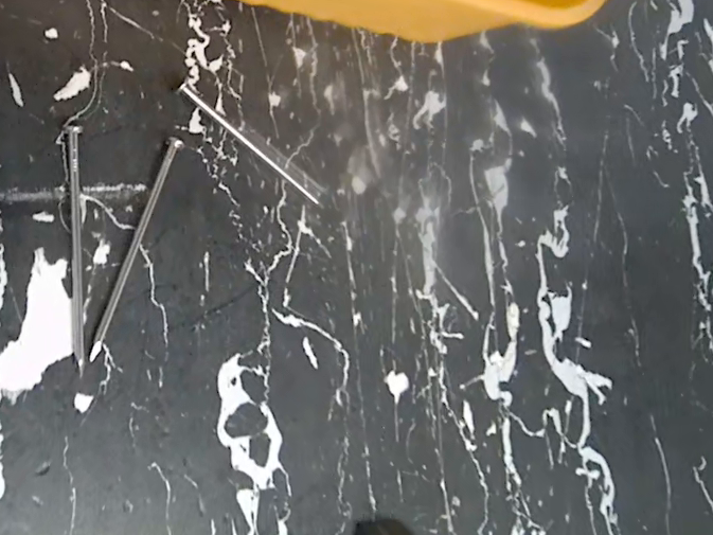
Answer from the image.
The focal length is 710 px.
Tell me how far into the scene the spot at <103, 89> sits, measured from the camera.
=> 0.220 meters
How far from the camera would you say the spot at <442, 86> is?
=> 0.328 meters
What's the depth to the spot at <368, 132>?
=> 0.300 meters
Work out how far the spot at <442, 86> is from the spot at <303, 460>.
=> 0.158 meters
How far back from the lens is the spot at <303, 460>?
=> 0.273 meters
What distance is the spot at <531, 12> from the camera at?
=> 0.259 meters
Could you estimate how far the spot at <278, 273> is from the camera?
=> 0.268 meters
